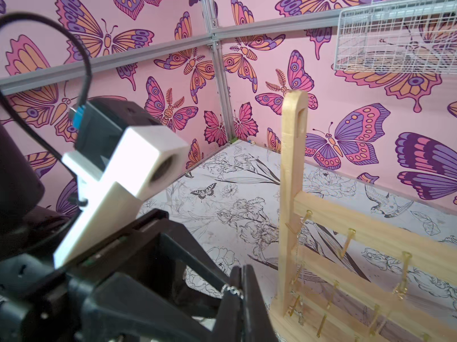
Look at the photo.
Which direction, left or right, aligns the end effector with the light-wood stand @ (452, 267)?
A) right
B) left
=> A)
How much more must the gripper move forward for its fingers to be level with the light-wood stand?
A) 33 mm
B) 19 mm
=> A)
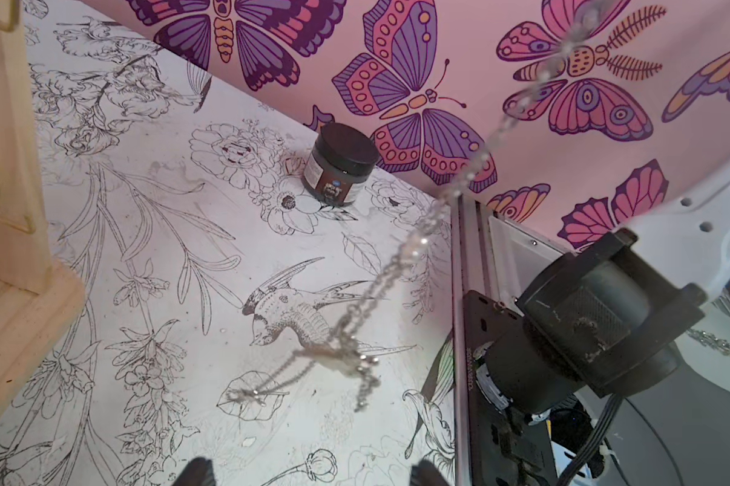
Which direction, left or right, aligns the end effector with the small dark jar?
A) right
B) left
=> A)
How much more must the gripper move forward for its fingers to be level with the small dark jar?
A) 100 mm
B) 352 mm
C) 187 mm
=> B)
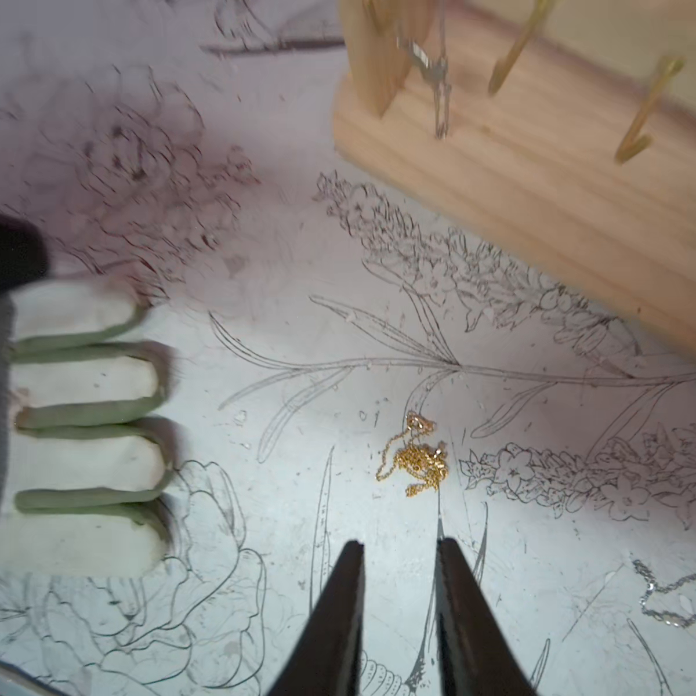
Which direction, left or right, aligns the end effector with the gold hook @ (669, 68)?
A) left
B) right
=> B)
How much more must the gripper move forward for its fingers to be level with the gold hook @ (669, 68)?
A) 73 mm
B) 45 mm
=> A)
